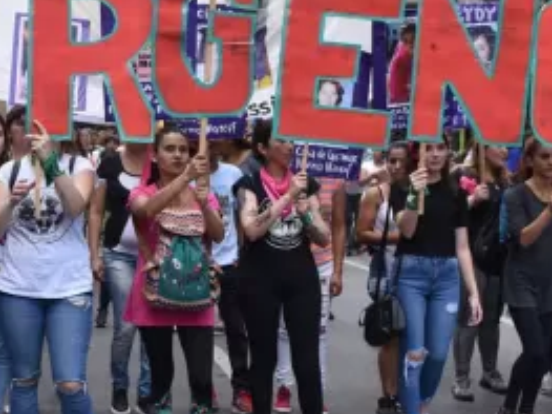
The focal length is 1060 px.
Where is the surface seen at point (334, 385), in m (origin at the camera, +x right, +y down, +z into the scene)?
(0.39, 1.20, 7.31)

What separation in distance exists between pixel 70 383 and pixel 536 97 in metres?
2.78

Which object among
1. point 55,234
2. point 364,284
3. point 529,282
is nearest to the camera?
point 55,234

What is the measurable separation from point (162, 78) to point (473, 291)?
2.16 metres

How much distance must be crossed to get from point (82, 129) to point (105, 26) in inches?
264

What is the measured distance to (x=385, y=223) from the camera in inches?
234

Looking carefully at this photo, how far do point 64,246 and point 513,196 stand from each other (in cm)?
269

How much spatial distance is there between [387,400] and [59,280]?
2502 millimetres

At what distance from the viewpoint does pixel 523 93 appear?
5.58m

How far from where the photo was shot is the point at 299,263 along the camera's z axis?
5.30m

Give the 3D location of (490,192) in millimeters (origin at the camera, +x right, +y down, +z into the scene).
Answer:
(1392, -101, 7167)

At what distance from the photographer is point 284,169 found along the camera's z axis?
5.53m

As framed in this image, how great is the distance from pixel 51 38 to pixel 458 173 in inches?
96.9

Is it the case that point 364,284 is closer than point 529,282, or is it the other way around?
point 529,282

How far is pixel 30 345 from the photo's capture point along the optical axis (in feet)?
15.5

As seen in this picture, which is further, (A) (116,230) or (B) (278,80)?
(A) (116,230)

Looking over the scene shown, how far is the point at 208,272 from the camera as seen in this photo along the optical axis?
5029mm

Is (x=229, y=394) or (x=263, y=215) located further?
(x=229, y=394)

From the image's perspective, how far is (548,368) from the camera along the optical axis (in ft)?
21.8

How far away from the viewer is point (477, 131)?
553 cm

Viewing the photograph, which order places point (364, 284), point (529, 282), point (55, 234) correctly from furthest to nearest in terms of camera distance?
1. point (364, 284)
2. point (529, 282)
3. point (55, 234)

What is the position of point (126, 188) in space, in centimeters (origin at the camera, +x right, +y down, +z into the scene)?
(-89, -11, 631)

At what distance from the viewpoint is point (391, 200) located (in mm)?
6129
